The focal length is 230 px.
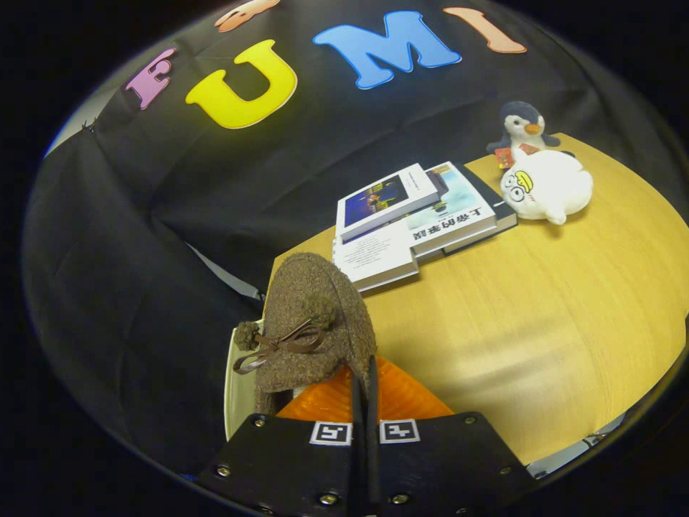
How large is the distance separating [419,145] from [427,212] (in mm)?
335

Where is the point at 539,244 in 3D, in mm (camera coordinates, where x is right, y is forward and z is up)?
(334, 304, 33)

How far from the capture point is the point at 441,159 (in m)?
0.617

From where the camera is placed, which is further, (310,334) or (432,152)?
(432,152)

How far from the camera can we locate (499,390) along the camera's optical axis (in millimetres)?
221

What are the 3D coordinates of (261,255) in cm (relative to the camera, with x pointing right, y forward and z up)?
(-33.6, 91.3, 1.7)

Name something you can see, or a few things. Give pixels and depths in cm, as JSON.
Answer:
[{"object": "white plush toy", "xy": [549, 188], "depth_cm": 26.4}, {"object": "small penguin plush", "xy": [521, 128], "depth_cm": 29.0}, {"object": "brown fuzzy shoe", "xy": [316, 316], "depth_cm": 13.7}, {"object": "wooden table", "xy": [546, 324], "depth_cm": 23.1}]

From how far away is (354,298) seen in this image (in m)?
0.155

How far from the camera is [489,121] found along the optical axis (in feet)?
1.600

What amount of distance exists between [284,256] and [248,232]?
197mm

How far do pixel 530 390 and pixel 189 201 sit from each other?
42.37 inches

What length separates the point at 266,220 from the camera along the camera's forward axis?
79.4cm

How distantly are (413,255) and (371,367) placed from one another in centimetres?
30.6

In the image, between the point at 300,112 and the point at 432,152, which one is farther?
the point at 432,152

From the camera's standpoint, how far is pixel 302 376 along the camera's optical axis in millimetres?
111

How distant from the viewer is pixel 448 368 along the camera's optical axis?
28.8 cm

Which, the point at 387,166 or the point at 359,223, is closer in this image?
the point at 359,223

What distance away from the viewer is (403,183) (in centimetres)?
48.5
